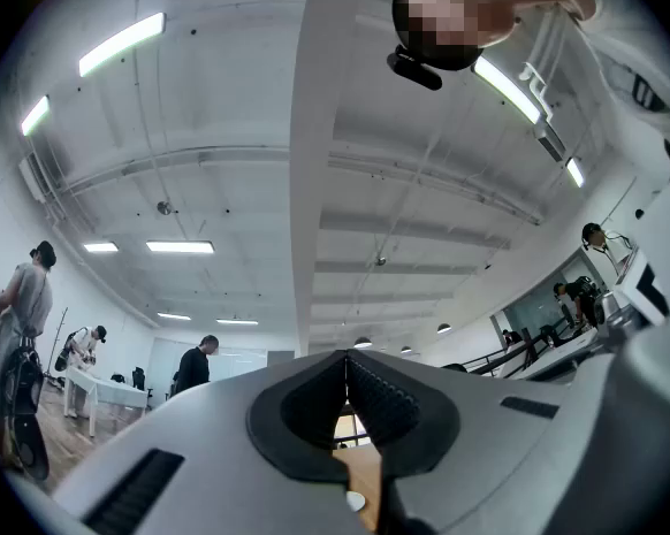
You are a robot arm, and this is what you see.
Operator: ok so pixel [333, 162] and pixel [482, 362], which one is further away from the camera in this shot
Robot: pixel [482, 362]
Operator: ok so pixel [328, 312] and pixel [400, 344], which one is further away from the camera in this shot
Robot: pixel [400, 344]
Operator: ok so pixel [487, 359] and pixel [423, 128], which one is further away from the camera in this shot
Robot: pixel [487, 359]
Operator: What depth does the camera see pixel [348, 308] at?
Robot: approx. 599 centimeters
